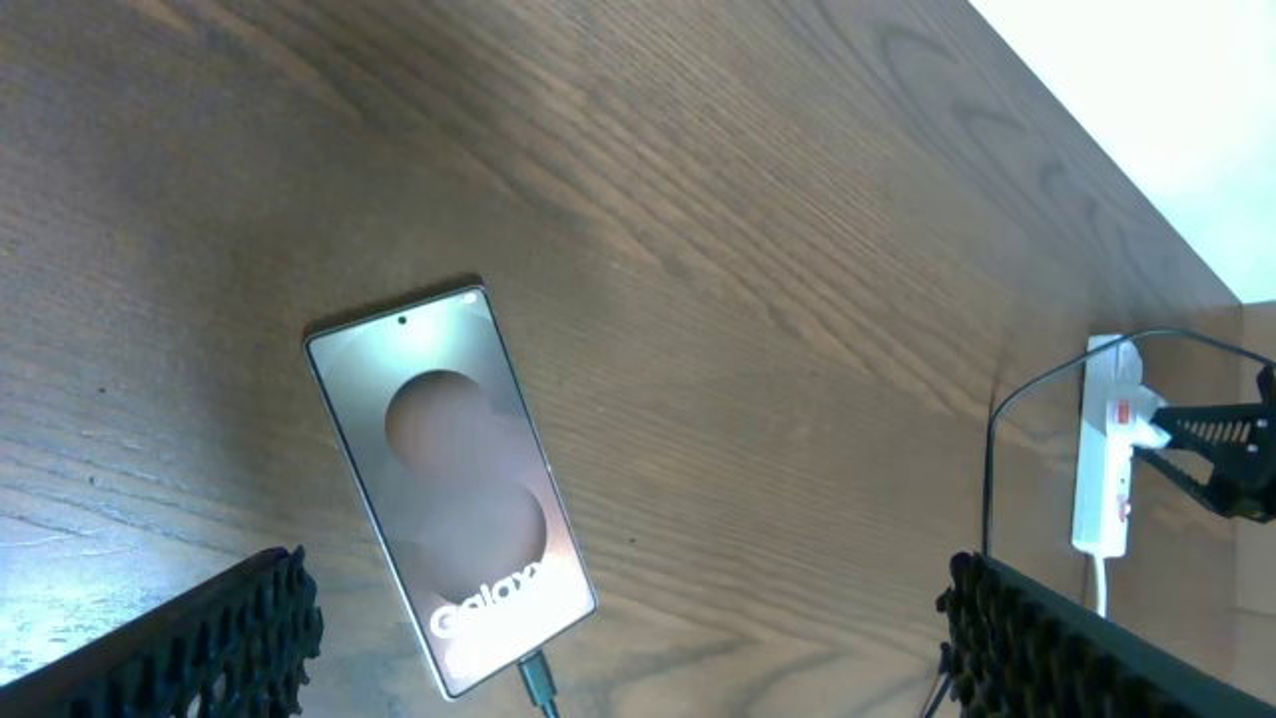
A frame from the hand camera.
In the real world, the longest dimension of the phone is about 16.0 centimeters.
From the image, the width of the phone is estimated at 7.6 centimeters.
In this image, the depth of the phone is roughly 27.0 centimeters.
